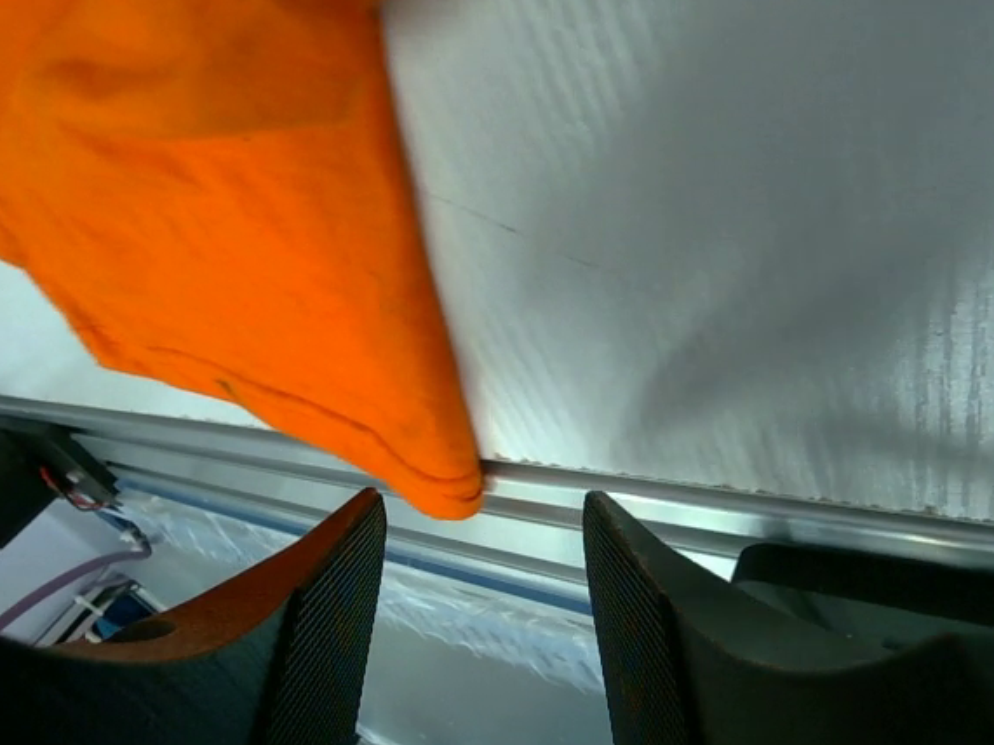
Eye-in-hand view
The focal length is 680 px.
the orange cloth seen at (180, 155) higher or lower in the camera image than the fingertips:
higher
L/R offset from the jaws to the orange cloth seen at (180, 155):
left by 6.3 cm
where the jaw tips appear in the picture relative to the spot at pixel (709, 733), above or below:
above
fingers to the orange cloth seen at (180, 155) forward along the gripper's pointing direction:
4.9 cm
